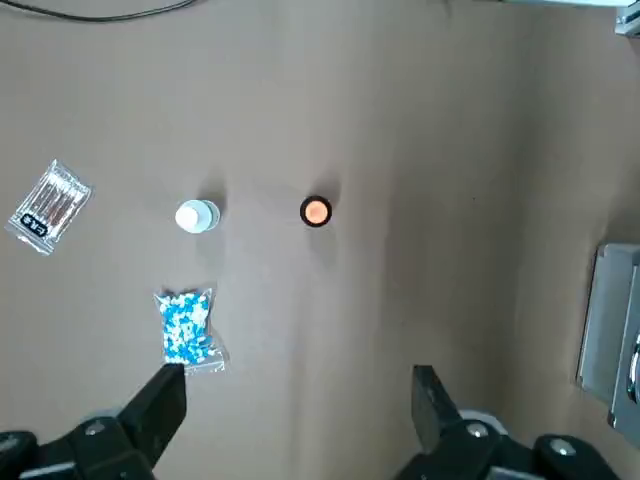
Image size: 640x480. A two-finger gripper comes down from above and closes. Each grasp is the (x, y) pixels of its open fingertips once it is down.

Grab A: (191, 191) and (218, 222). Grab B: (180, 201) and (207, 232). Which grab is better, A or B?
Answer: B

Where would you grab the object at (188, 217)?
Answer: [[184, 190], [206, 240]]

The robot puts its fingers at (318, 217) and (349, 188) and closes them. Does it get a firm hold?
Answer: No

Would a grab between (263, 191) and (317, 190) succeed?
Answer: No

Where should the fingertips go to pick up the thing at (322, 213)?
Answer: [[306, 228], [326, 191]]

